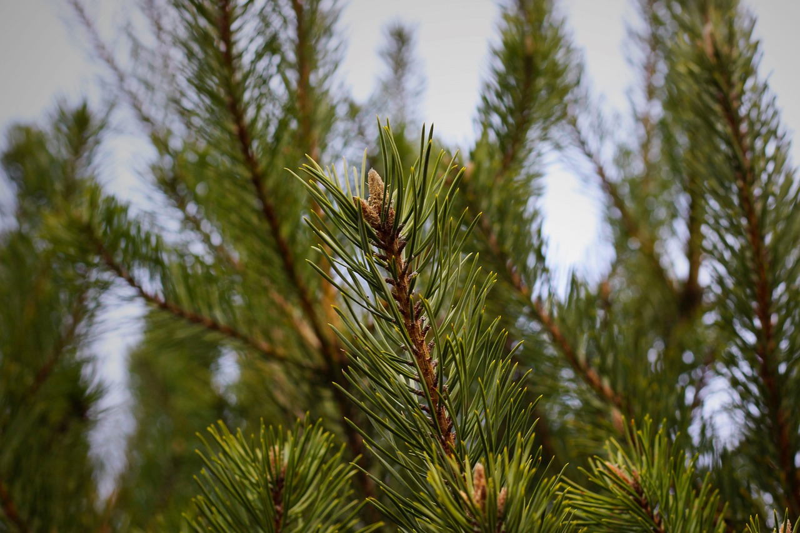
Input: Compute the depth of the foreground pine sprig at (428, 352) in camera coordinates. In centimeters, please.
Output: ~28.0 cm
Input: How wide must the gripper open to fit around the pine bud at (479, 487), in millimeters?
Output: ~5 mm
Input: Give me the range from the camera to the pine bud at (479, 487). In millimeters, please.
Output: ~247 mm
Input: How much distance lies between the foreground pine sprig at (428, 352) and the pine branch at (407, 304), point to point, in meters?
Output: ~0.022 m
